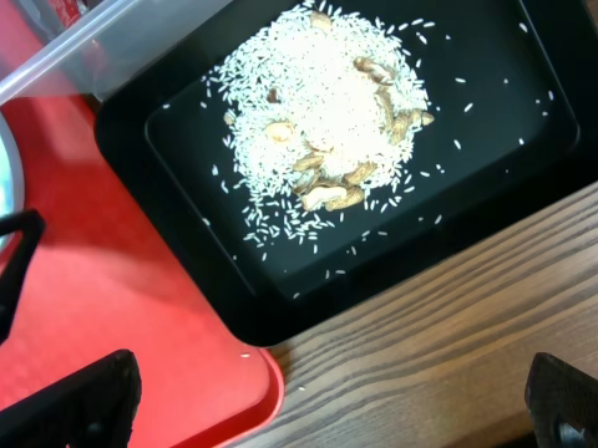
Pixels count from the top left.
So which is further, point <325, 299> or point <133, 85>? Point <325, 299>.
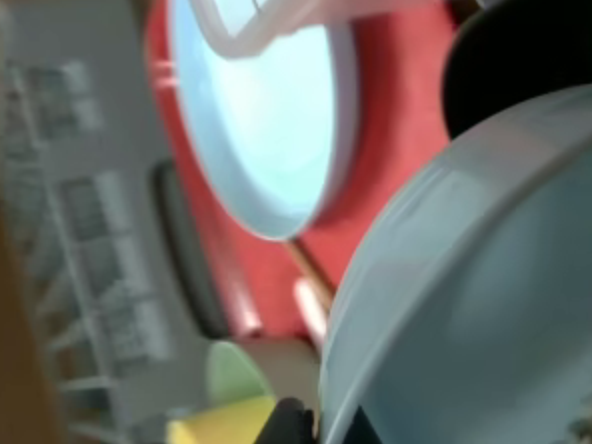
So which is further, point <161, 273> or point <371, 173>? Point <161, 273>.
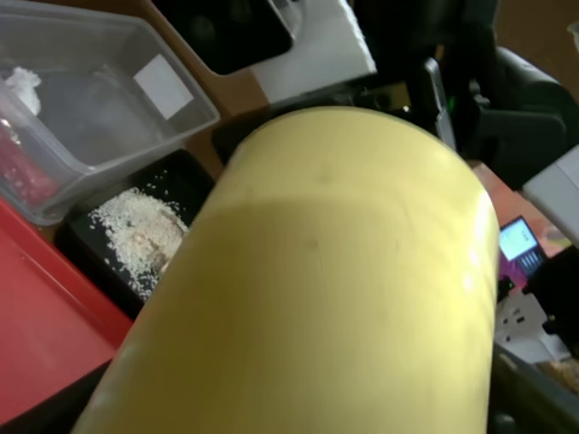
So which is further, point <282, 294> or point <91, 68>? Point <91, 68>.
